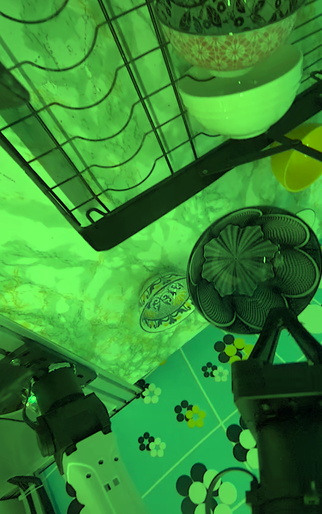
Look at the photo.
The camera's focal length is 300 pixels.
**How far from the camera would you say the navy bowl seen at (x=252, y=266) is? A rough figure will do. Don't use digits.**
Two hundred ninety-seven millimetres.

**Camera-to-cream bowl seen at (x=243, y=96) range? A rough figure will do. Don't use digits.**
Two hundred fifty millimetres.

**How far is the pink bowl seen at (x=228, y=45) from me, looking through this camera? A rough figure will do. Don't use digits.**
Two hundred seventeen millimetres.

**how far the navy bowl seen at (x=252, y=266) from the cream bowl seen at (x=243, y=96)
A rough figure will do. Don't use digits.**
One hundred fifty-eight millimetres.

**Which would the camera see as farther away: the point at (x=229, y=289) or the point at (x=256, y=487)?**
The point at (x=229, y=289).

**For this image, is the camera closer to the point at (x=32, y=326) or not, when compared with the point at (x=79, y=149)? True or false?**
False.

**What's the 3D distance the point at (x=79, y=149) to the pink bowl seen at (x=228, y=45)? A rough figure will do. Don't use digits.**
One hundred seventy-five millimetres.

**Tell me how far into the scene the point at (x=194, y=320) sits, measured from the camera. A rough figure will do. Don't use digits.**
Seven hundred twenty-eight millimetres.

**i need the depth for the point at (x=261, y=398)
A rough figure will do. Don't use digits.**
One hundred eighty-eight millimetres.

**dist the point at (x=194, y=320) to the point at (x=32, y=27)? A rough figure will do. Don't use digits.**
Six hundred seventeen millimetres.

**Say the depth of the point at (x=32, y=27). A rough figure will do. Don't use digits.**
Two hundred thirty-nine millimetres.

